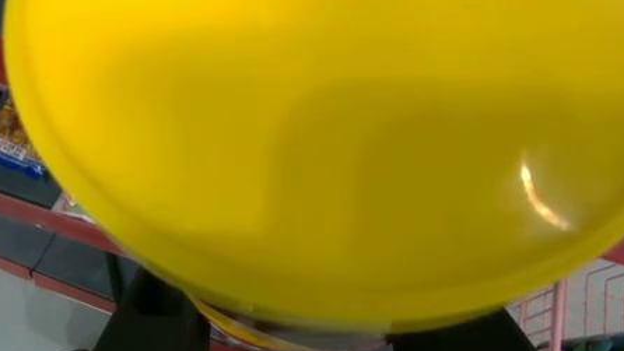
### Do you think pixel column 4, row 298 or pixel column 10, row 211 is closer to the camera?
pixel column 10, row 211

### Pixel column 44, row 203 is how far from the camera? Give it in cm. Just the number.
70.3

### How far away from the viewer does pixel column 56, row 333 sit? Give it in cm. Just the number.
104.9

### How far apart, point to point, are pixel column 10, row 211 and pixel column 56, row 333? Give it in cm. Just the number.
46.5

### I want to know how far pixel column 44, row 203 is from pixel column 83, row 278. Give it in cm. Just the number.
41.6

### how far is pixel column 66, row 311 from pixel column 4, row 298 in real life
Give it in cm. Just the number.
17.0

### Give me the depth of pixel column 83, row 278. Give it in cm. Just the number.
104.8

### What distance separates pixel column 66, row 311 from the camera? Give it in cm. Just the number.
107.0

